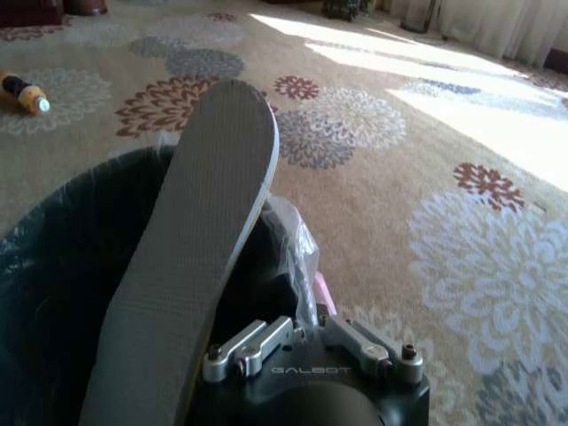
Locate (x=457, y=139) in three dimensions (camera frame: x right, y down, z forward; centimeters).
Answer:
(67.0, -23.8, 114.3)

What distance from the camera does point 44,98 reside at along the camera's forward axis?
93.3 centimetres

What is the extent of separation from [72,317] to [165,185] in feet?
0.354

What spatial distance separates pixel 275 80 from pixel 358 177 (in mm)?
646

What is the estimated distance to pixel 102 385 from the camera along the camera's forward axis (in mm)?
206

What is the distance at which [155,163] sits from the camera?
0.218 m

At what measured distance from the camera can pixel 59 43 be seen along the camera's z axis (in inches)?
54.00

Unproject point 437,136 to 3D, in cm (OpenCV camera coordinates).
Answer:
(59.2, -25.0, 114.9)

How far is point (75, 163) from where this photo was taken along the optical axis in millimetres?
819

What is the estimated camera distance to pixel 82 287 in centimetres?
21.8

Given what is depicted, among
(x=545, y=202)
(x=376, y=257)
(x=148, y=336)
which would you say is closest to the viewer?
(x=148, y=336)

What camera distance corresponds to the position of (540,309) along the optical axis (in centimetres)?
65.4

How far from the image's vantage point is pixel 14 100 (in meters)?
0.996

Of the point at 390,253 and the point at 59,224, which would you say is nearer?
the point at 59,224

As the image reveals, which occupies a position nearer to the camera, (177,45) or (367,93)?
(367,93)

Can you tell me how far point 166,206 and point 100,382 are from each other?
110mm

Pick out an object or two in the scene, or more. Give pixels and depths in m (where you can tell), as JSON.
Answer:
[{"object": "grey slipper sole", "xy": [191, 257], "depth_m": 0.177}, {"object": "crinkled liner", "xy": [294, 235]}]

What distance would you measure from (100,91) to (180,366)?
1226 millimetres
